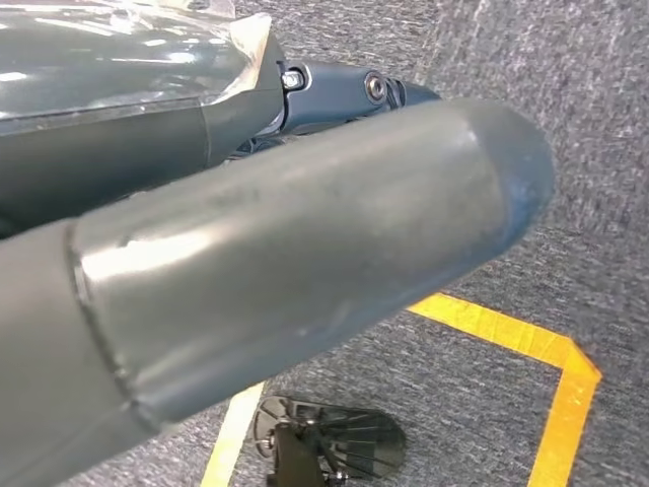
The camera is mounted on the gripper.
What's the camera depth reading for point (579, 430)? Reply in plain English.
The z-distance from the camera to point (579, 430) is 5.1 inches.
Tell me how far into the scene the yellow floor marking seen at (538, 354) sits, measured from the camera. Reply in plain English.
The z-distance from the camera to the yellow floor marking seen at (538, 354) is 5.3 inches.
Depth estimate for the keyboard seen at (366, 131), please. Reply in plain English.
The camera can't see the keyboard from here.
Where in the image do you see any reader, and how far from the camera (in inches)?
I can't tell, because I don't see any reader.
